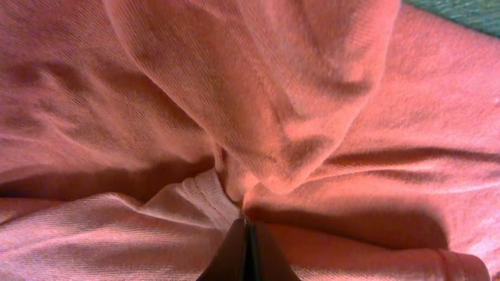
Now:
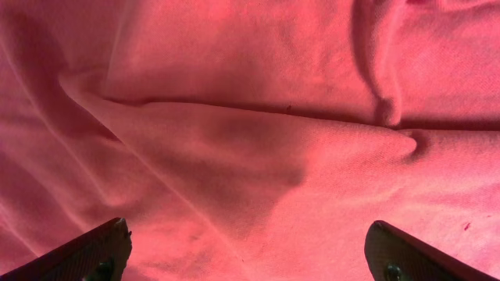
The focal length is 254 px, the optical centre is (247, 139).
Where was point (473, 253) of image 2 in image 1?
out of view
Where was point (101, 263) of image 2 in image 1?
on the gripper
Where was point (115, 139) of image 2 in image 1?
out of view
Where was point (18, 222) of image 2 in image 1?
out of view
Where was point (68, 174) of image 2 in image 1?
out of view
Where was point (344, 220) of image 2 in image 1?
out of view
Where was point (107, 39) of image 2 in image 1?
out of view
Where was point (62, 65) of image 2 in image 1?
out of view
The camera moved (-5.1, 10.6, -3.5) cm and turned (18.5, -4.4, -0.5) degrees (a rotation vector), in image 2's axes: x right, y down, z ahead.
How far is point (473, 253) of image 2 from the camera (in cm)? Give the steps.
Same point in image 1: out of view, so can't triangulate
Estimated depth ~ 13.6 cm
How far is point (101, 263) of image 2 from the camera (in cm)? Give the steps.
Same point in image 1: it moves with the camera, so can't triangulate
Estimated depth ~ 7.7 cm
